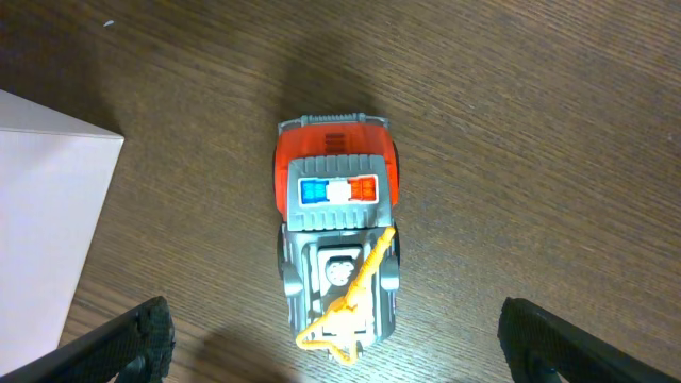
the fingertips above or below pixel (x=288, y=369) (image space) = above
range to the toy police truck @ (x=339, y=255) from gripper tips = 3.9 cm
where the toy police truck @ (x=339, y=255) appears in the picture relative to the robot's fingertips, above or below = above
